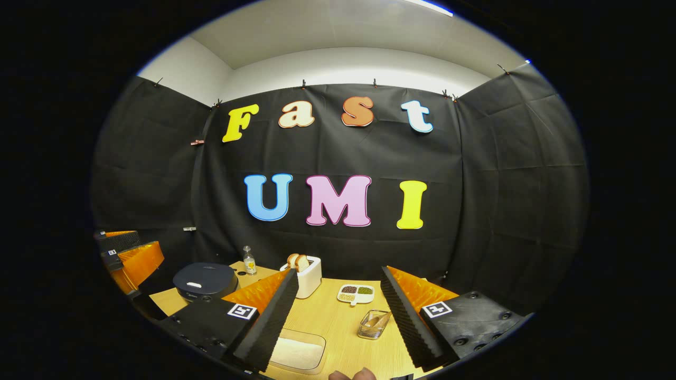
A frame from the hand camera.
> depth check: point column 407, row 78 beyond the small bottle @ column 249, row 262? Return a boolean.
true
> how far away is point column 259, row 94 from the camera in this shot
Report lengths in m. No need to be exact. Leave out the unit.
0.96
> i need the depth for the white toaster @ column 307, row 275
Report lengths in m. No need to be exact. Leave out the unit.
0.61
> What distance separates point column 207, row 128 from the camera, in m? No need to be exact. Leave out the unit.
0.85
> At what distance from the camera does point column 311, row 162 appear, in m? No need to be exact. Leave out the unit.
0.94
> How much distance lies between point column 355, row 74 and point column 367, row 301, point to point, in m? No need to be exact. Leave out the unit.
1.58
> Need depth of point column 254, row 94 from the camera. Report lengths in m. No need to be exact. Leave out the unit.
0.96
